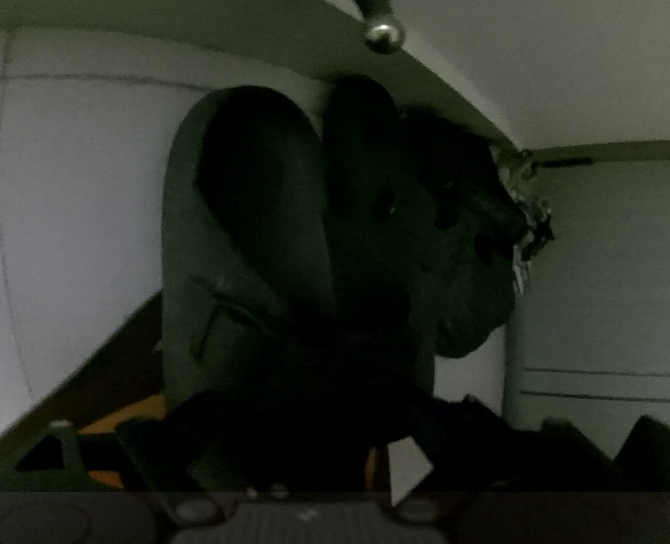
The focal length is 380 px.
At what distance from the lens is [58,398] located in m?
0.12

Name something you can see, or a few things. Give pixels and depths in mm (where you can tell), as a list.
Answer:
- dark green slipper (249, 256)
- black holed shoe (453, 256)
- metal knob (382, 36): 135 mm

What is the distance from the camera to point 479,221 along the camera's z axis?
33.2cm

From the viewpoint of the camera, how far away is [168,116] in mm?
170

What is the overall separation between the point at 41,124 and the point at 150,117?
5.7 cm

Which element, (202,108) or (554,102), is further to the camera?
(554,102)

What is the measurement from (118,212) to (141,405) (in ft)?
0.30

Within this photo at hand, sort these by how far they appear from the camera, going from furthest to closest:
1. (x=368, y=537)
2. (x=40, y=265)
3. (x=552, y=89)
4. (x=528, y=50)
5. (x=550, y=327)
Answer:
(x=550, y=327) → (x=552, y=89) → (x=528, y=50) → (x=40, y=265) → (x=368, y=537)

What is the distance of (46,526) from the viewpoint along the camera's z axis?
0.04 metres

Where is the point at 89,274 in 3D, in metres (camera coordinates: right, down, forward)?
(-0.104, -0.001, 0.137)

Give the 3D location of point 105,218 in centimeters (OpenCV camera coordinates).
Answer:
(-10.0, -2.6, 14.4)

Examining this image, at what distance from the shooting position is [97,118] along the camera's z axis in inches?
5.43

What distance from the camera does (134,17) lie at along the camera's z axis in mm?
137

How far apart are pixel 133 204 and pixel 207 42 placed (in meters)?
0.11

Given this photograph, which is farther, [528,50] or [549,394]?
[549,394]

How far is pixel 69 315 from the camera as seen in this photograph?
0.13 m

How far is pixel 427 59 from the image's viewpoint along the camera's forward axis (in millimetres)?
256

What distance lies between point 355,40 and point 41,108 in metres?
0.19
